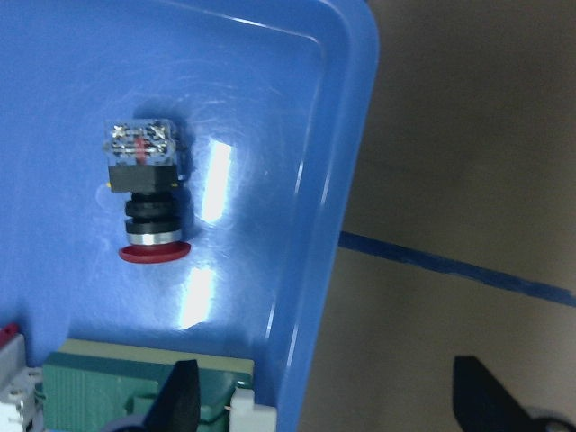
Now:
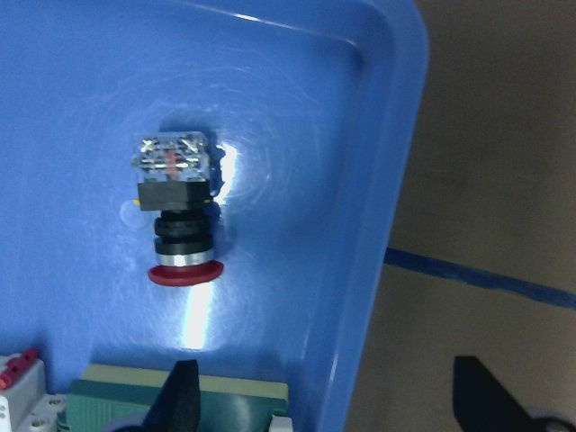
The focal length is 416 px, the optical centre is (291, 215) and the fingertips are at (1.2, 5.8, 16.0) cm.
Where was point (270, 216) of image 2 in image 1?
[236, 201]
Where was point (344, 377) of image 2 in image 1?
[301, 356]
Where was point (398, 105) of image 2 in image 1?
[351, 101]
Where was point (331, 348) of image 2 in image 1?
[290, 330]
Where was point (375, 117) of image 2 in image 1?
[331, 112]
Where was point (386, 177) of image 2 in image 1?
[340, 169]
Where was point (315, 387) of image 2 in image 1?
[277, 364]
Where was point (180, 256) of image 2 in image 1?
[149, 235]
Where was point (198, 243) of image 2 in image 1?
[165, 224]
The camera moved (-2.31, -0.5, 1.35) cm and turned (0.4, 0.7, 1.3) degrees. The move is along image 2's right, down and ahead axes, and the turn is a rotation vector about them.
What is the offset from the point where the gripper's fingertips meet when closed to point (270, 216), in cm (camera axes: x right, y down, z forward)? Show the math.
Same point in image 1: (236, 201)
Lens distortion: small
With the camera's turn undone = (236, 201) rotated by (-0.4, -0.7, -1.3) degrees = (231, 205)
Shift in x = 231 - 270 = -39 px
Pixels from centre = 231 - 291 = -60 px
Depth = (focal length * move right - pixels from centre * move ahead) / shift = (416 * (-2.31) - (-60) * 1.35) / (-39) = (-960.96 - (-81)) / (-39) = -879.96 / (-39) = 22.6 cm
Right of the camera = (x - centre x) * depth / focal length = (270 - 291) * 22.6 / 416 = -1.1 cm
Down from the camera = (y - centre y) * depth / focal length = (216 - 215) * 22.6 / 416 = 0.1 cm
Offset = (right, down, depth) - fingertips = (-1.1, 0.1, 22.6) - (1.2, 5.8, 16.0) = (-2.3, -5.7, 6.6) cm
If I closed now, would that point be between the fingertips? no
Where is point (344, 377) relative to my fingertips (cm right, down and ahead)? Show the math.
Same point in image 1: (301, 356)
Lens distortion: small
With the camera's turn undone = (301, 356) rotated by (-0.4, -0.7, -1.3) degrees = (299, 359)
Shift in x = 299 - 344 = -45 px
Pixels from centre = 299 - 291 = 8 px
Depth = (focal length * move right - pixels from centre * move ahead) / shift = (416 * (-2.31) - 8 * 1.35) / (-45) = (-960.96 - 10.8) / (-45) = -971.76 / (-45) = 21.6 cm
Right of the camera = (x - centre x) * depth / focal length = (344 - 291) * 21.6 / 416 = 2.8 cm
Down from the camera = (y - centre y) * depth / focal length = (377 - 215) * 21.6 / 416 = 8.4 cm
Offset = (right, down, depth) - fingertips = (2.8, 8.4, 21.6) - (1.2, 5.8, 16.0) = (1.6, 2.6, 5.6) cm
If I closed now, would that point be between the fingertips? no
